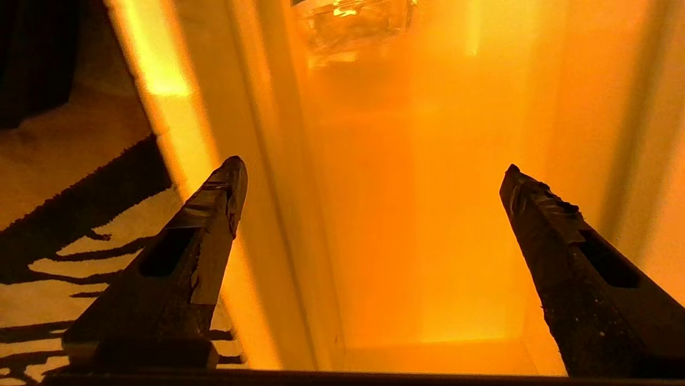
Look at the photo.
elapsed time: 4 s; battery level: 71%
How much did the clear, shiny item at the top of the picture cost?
I can't tell its price from the photo.
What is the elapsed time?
4 seconds
Any idea how far the point at (352, 27) is from the surface at (557, 181)? Measure in mm.
About 168 mm.
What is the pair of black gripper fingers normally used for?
They are used to grasp and hold objects.
What's the distance to the surface at (592, 310) from the camera position? Measure in mm.
About 77 mm.
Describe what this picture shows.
Two dark gripper fingers reach over a smooth, pale container-like space lit in orange and yellow, with a clear, shiny item at the top and a black-and-light patterned fabric-like surface on the left.
Is the point at (352, 27) nearer than 500 mm to the camera or not?
Yes.
